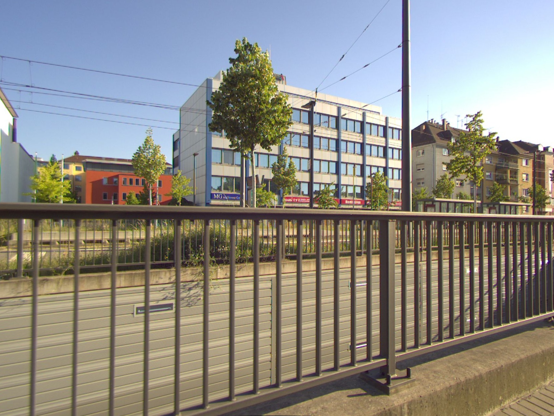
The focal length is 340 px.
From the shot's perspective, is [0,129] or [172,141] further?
[172,141]

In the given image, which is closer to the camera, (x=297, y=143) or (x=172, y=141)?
(x=297, y=143)

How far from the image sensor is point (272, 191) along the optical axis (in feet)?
137

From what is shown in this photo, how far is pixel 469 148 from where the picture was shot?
544 inches

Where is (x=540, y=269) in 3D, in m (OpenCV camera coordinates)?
(2.46, 0.55, 3.19)

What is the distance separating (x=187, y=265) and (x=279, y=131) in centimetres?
389

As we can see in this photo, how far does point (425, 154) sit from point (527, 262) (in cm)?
6840

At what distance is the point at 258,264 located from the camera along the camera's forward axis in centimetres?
740

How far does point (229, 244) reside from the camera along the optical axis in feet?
25.1

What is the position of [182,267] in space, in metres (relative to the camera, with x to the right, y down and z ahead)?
(-1.87, 1.13, 6.72)

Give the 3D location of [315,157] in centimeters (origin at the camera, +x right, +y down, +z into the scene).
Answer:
(575, -713, 5053)

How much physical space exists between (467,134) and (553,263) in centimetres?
1223

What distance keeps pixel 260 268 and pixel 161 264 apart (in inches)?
80.7

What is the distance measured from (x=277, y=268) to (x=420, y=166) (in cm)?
6875

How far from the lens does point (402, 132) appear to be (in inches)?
478

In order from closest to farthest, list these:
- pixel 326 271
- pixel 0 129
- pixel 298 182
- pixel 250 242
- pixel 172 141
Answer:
pixel 250 242, pixel 326 271, pixel 0 129, pixel 298 182, pixel 172 141

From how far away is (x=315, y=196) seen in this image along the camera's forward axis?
49.7 meters

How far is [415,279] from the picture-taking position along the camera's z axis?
32.7 ft

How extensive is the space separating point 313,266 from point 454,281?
566cm

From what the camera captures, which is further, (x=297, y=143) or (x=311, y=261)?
(x=297, y=143)

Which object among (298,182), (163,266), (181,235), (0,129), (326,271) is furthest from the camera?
(298,182)

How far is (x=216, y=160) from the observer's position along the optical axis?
42.7 meters

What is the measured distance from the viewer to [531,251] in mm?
3067
